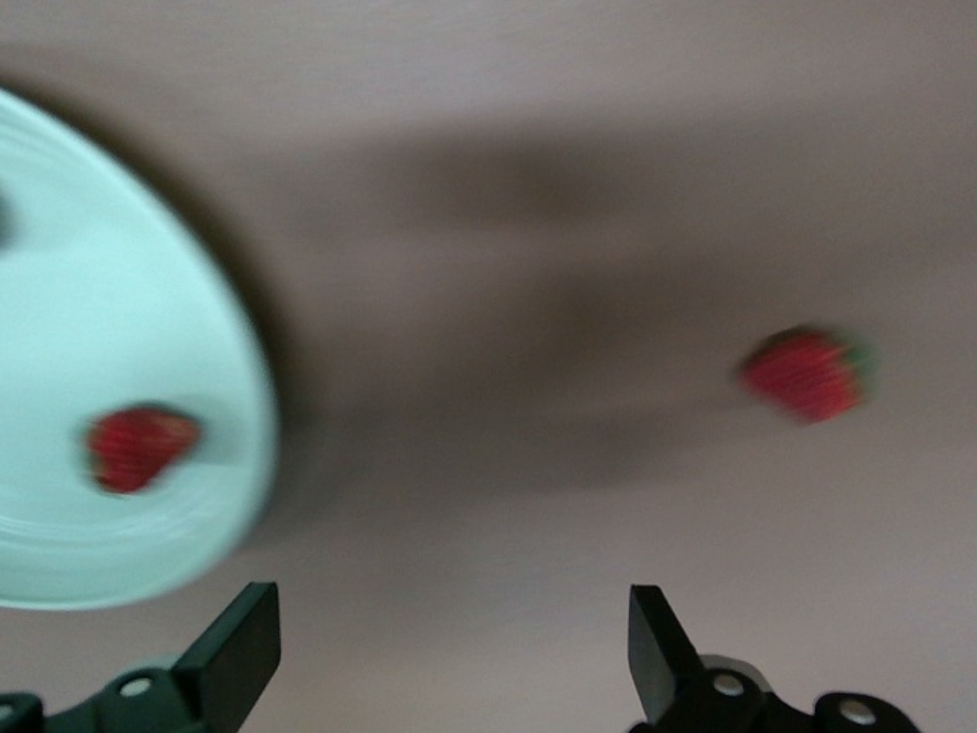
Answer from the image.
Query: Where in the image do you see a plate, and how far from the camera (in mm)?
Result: (92, 306), 199 millimetres
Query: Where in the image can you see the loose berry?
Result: (805, 374)
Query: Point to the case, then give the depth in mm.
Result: Not in view.
